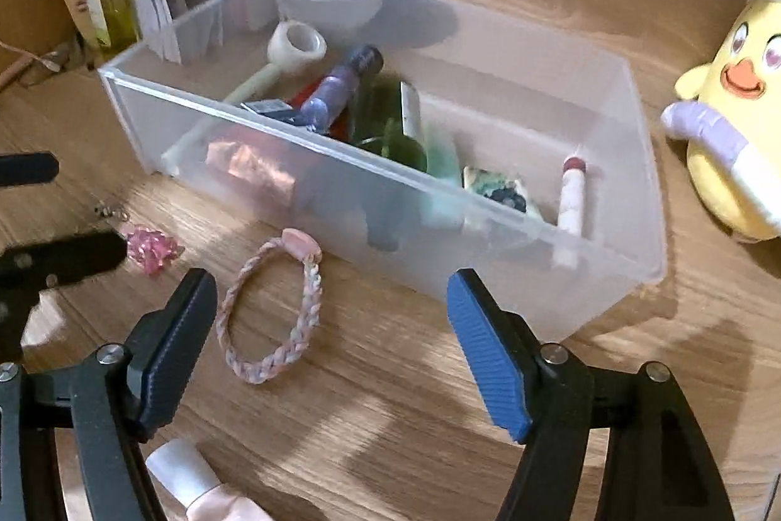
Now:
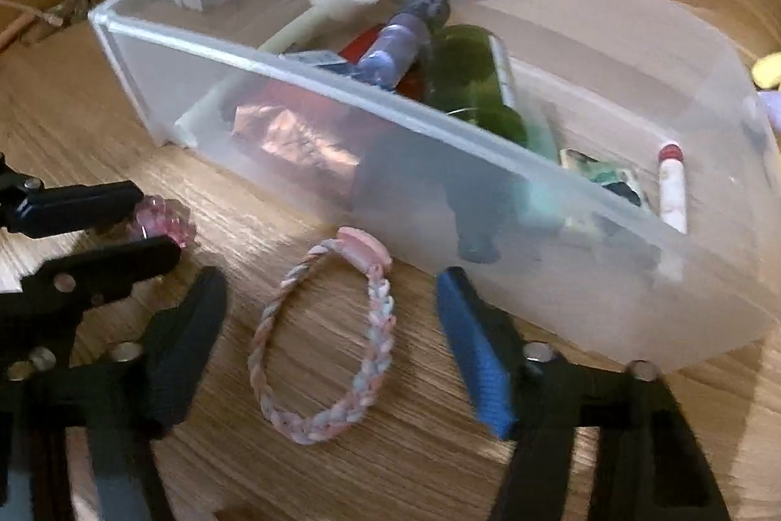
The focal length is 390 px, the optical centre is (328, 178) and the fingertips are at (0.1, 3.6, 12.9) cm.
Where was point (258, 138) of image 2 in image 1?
[225, 166]
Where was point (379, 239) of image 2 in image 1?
[312, 236]
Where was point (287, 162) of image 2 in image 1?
[245, 183]
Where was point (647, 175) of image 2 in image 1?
[550, 183]
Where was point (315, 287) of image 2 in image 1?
[265, 273]
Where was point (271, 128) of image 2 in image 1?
[234, 158]
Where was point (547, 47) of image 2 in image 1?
[472, 84]
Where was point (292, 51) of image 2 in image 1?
[252, 100]
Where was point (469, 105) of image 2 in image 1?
[383, 136]
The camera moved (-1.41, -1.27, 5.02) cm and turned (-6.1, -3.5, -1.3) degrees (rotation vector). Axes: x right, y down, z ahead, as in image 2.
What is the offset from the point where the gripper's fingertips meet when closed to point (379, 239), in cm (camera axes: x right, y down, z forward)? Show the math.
Same point in image 1: (312, 236)
Lens distortion: small
Corrected for the turn = (312, 236) rotated by (6.1, 3.5, 1.3) degrees = (335, 194)
Parallax in y = 194 - 239 = -45 px
Pixels from centre = 194 - 178 = 16 px
Depth = (focal length × move down - pixels from centre × move ahead) / parallax = (390 × (-1.27) - 16 × 5.02) / (-45) = (-495.3 - 80.32) / (-45) = -575.62 / (-45) = 12.8 cm
Right of the camera = (x - centre x) × depth / focal length = (379 - 328) × 12.8 / 390 = 1.7 cm
Down from the camera = (y - centre y) × depth / focal length = (239 - 178) × 12.8 / 390 = 2.0 cm
From the fingertips = (right, down, depth) - fingertips = (1.7, 2.0, 12.8) - (0.1, 3.6, 12.9) = (1.6, -1.6, -0.1) cm
Between the fingers? maybe
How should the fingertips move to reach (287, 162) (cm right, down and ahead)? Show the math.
Same point in image 1: (245, 183)
Lens distortion: small
Corrected for the turn = (245, 183) rotated by (6.1, 3.5, 1.3) degrees = (270, 140)
Parallax in y = 140 - 162 = -22 px
Pixels from centre = 140 - 178 = -38 px
Depth = (focal length × move down - pixels from centre × move ahead) / parallax = (390 × (-1.27) - (-38) × 5.02) / (-22) = (-495.3 - (-190.76)) / (-22) = -304.54 / (-22) = 13.8 cm
Right of the camera = (x - centre x) × depth / focal length = (287 - 328) × 13.8 / 390 = -1.5 cm
Down from the camera = (y - centre y) × depth / focal length = (162 - 178) × 13.8 / 390 = -0.6 cm
From the fingertips = (right, down, depth) - fingertips = (-1.5, -0.6, 13.8) - (0.1, 3.6, 12.9) = (-1.6, -4.2, 0.9) cm
Between the fingers? no
